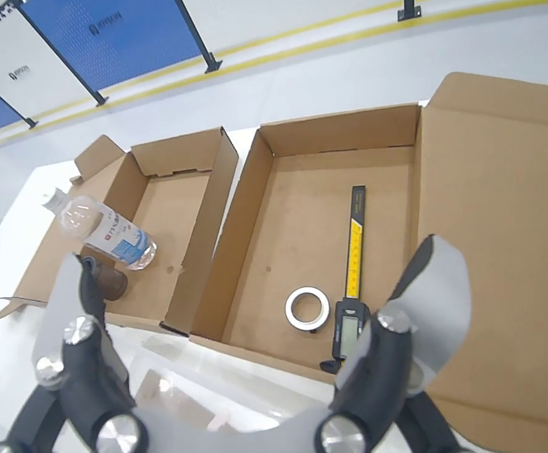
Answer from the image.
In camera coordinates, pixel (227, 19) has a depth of 222.0 cm.
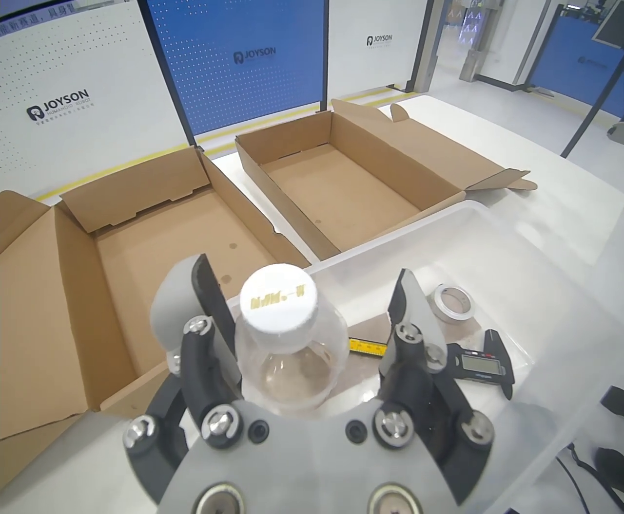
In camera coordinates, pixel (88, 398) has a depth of 16.8 cm.
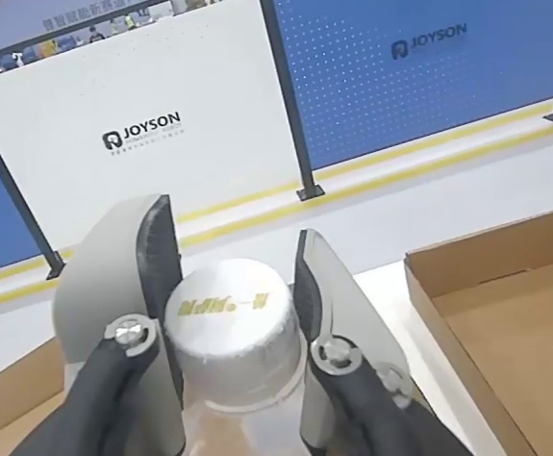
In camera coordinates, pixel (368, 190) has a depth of 244.6 cm.
